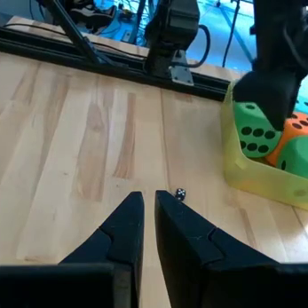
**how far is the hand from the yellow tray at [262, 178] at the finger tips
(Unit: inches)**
15.7 inches.

